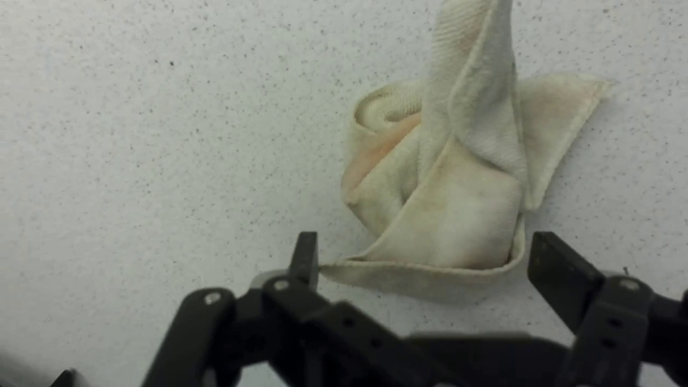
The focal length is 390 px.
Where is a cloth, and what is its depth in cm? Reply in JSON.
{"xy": [464, 133], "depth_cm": 19.4}
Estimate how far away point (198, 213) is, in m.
0.300
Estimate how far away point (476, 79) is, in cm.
17.9
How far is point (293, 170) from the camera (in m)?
0.274
